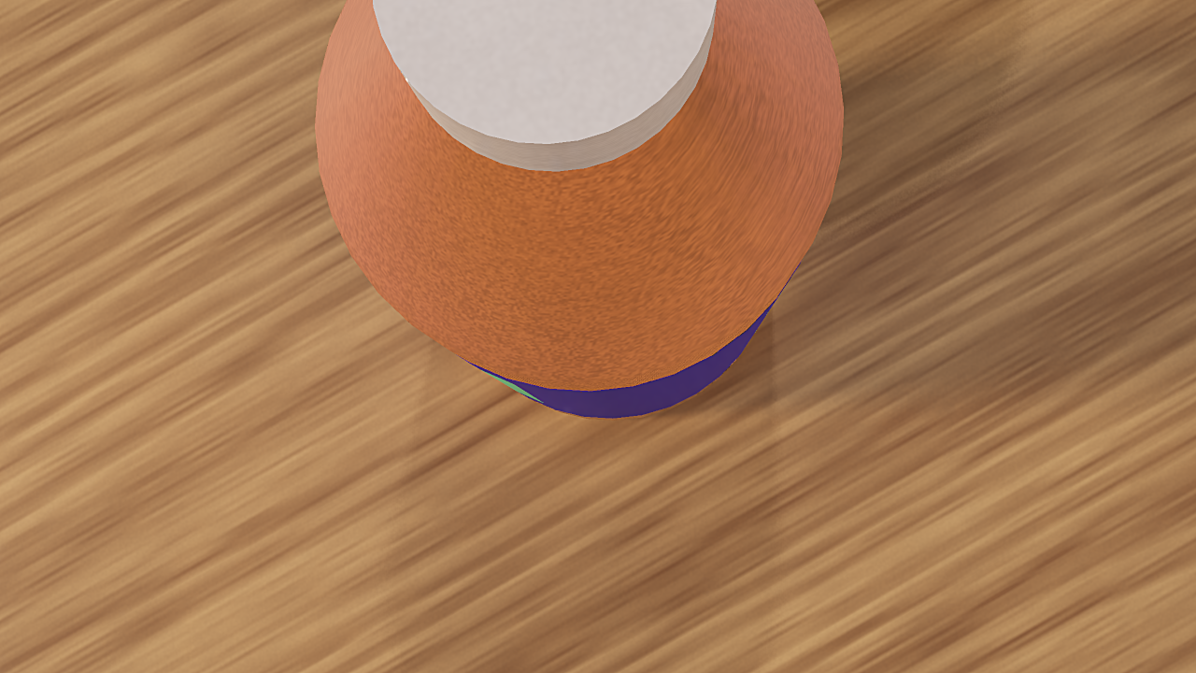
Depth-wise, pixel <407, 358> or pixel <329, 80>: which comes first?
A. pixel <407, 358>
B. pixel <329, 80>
B.

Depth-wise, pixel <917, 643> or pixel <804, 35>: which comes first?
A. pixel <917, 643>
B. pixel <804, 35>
B.

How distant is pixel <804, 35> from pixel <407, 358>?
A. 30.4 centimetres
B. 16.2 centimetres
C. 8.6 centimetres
B.

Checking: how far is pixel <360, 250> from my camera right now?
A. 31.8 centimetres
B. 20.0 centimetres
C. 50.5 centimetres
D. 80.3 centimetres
B.

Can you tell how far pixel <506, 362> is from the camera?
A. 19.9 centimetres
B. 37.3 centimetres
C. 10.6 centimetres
A.

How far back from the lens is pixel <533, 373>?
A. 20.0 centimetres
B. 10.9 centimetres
A.

